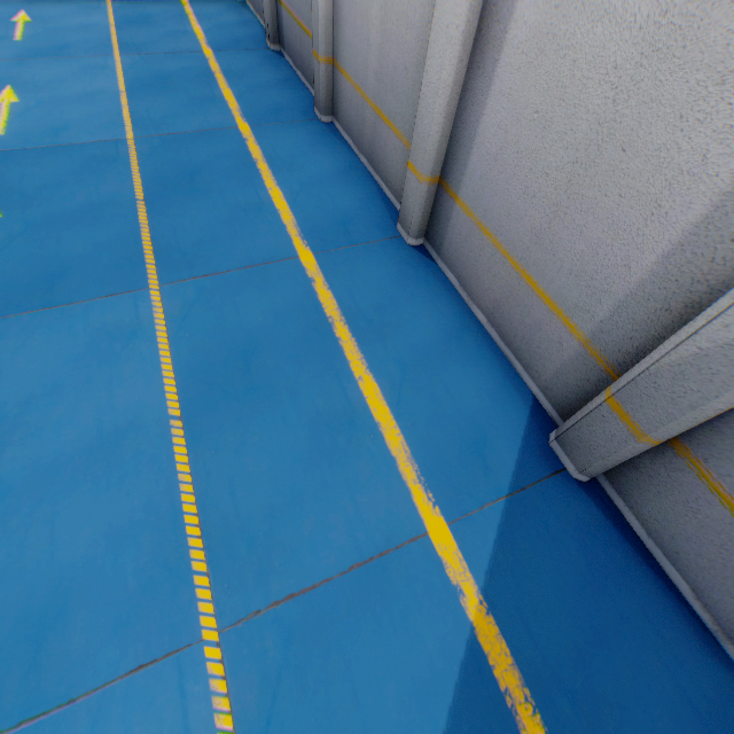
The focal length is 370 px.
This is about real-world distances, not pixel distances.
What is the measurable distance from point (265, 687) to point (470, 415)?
3.00 meters

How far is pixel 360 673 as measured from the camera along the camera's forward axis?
2814 millimetres

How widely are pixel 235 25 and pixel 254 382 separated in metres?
11.9

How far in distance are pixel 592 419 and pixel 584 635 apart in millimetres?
1813

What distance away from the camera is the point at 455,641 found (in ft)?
9.76

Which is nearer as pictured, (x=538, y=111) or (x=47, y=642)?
(x=47, y=642)

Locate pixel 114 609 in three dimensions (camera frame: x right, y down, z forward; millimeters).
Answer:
(-2004, 1922, 2908)

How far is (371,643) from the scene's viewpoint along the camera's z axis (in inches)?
115

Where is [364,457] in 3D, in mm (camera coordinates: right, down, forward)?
(-29, 923, 3762)

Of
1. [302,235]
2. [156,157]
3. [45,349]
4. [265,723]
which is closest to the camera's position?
[265,723]

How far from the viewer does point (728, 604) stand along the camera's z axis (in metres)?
2.94

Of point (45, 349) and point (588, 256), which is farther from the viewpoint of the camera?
point (45, 349)

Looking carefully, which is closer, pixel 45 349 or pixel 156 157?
pixel 45 349

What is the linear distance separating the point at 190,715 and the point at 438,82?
610 centimetres

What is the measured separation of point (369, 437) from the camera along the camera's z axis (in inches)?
153

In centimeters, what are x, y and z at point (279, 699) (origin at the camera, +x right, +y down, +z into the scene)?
(-64, 244, 270)

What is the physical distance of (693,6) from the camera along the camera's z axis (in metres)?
2.14

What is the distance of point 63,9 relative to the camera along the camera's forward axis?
998 centimetres

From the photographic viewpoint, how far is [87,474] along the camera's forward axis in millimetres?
3449

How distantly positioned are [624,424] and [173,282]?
529 centimetres

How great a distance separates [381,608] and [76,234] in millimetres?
6150

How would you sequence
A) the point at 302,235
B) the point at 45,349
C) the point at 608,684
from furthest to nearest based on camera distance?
1. the point at 302,235
2. the point at 45,349
3. the point at 608,684

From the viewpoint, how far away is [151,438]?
369cm
